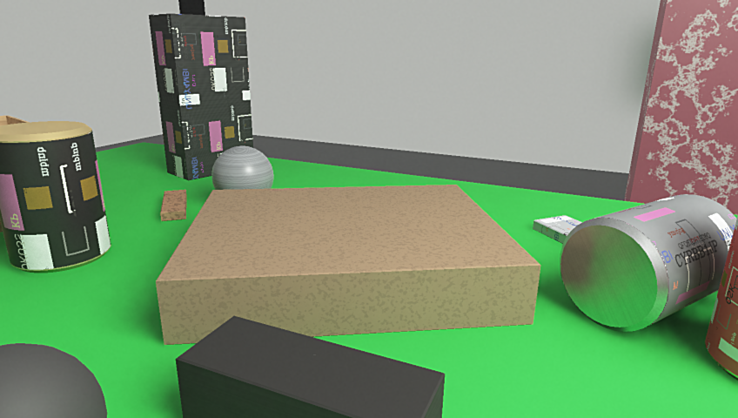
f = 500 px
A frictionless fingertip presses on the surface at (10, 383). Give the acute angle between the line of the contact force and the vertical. 25°
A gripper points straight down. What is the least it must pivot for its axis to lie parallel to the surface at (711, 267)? 11°
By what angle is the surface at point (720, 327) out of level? 90°
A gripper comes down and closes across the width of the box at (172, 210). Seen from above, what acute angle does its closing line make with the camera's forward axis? 71°
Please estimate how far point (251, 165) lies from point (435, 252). 26.8 cm
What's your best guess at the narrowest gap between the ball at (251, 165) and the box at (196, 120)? 10.7 cm
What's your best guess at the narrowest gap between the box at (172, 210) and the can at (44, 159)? 6.4 cm
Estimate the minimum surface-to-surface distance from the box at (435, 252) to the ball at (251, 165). 5.6 cm
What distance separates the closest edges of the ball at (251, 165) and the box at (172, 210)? 3.4 cm
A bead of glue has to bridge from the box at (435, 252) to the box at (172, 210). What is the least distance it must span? 5.8 cm
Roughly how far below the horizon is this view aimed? 18°
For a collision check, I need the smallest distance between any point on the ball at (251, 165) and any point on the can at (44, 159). 11.9 cm
